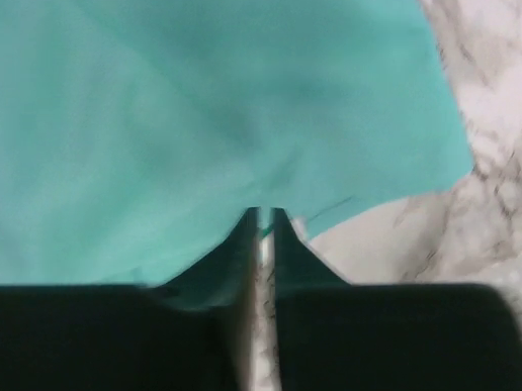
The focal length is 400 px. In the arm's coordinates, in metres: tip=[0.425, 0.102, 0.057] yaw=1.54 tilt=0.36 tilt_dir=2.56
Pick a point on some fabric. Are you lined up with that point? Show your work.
Fabric: at (165, 77)
Where the gripper would land: (250, 157)
Offset right in the image ≈ -0.032 m
Offset up in the image ≈ 0.041 m
Image right, in the arm's axes = (cos(yaw), sin(yaw)) = (cos(1.54), sin(1.54)) = (0.031, 1.000)
Image up, in the arm's axes = (-sin(yaw), cos(yaw)) = (-1.000, 0.031)
Move = offset right × image right + offset up × image up = -0.032 × (0.031, 1.000) + 0.041 × (-1.000, 0.031) = (-0.042, -0.031) m
New position = tip + move = (0.425, 0.102) + (-0.042, -0.031) = (0.383, 0.071) m
Length of the move = √((-0.042)² + (-0.031)²) = 0.052 m
Lined up (within 0.02 m)? 0.052 ≥ 0.02, so no
